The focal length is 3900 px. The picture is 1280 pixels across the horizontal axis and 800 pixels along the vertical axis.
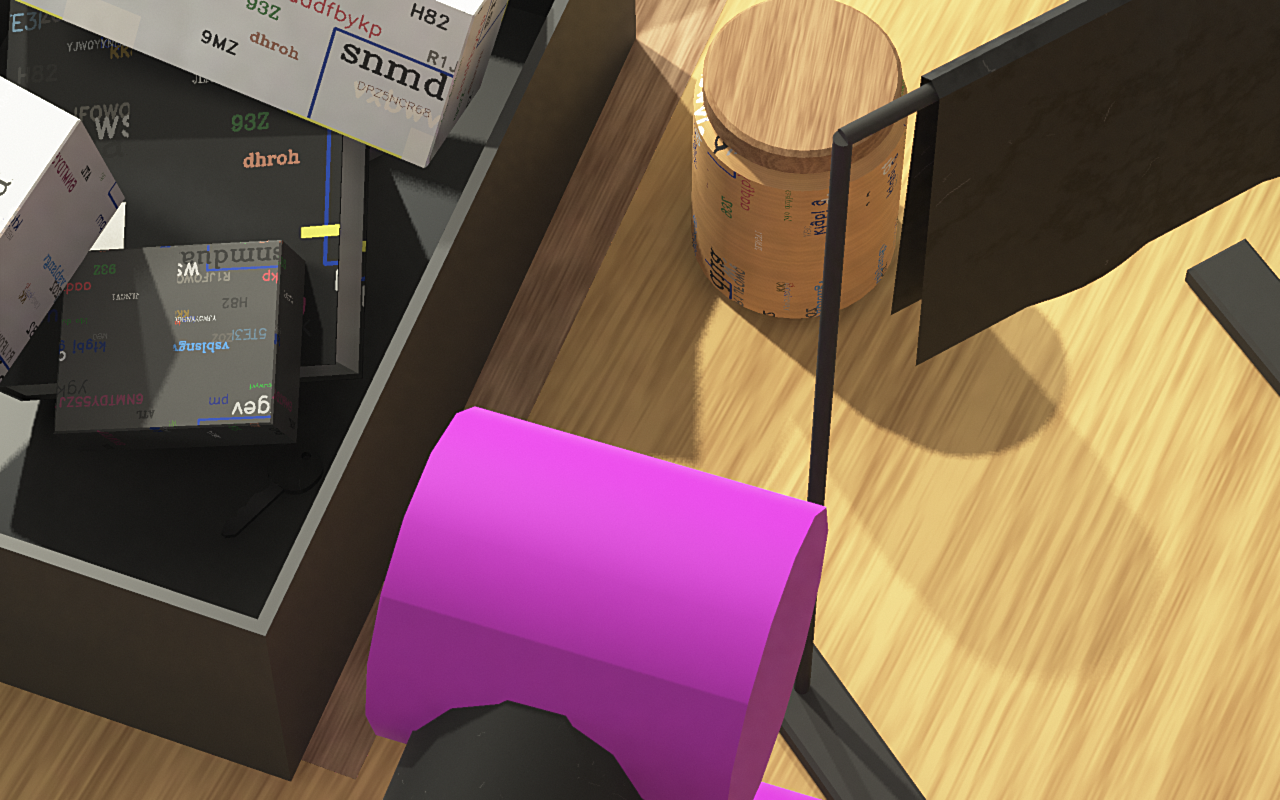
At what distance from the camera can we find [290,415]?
4.899 ft

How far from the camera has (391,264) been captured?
162.6 centimetres

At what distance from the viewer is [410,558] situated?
3.515ft

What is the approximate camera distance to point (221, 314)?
148.9cm

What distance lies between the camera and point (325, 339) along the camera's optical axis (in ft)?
4.949

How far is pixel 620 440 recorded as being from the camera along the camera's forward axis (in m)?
1.585

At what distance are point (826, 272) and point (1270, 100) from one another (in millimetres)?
179

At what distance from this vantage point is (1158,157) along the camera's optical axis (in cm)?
131.1

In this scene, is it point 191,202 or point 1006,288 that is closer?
point 1006,288

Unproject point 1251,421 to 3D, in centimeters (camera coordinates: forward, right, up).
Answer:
(158.9, 24.9, -0.9)

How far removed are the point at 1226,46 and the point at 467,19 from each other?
1.088 feet

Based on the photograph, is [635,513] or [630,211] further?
[630,211]

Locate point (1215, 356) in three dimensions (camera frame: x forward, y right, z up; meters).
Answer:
(1.606, 0.237, 0.018)

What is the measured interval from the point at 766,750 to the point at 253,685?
14.28 inches

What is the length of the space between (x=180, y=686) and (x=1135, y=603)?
0.378m

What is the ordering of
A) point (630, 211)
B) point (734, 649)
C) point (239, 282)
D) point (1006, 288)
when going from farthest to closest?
point (630, 211)
point (239, 282)
point (1006, 288)
point (734, 649)

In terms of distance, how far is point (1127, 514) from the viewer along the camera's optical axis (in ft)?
5.140

